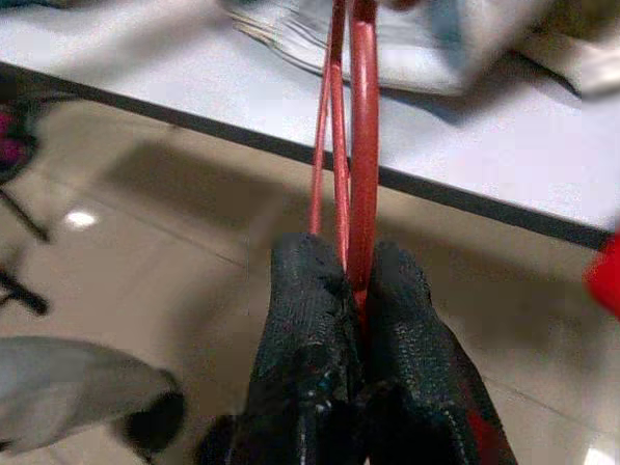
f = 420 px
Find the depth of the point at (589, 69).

24.6 centimeters

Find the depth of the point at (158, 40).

38.7 centimeters

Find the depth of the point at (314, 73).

31.2 centimeters

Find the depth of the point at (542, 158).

22.9 centimeters

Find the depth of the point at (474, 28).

20.2 centimeters

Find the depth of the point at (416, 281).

7.5 centimeters

